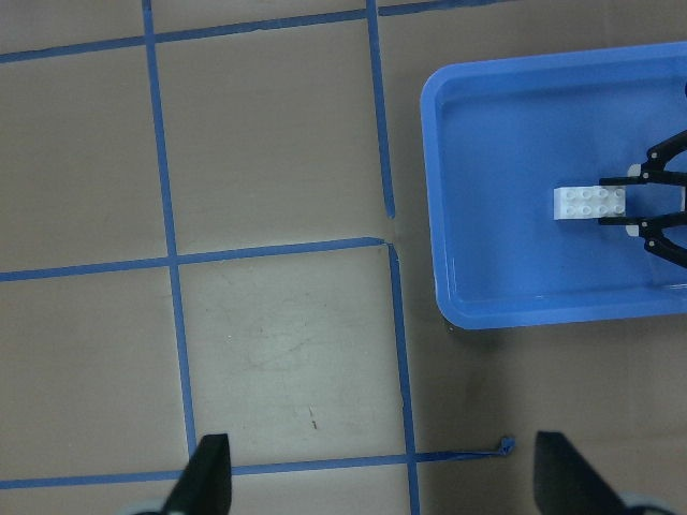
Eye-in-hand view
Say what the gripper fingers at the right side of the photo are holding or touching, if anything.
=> A white studded block
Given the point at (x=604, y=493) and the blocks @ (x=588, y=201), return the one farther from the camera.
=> blocks @ (x=588, y=201)
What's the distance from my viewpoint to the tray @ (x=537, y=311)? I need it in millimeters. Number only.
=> 498
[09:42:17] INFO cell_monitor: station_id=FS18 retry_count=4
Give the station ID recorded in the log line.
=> The station ID is FS18.
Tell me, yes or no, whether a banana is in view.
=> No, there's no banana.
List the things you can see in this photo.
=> A blue tray, a white studded block, black gripper fingers and lines of blue tape on a beige surface.
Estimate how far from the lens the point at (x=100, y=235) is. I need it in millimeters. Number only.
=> 549
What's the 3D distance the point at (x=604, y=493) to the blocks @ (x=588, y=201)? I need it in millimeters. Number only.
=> 446
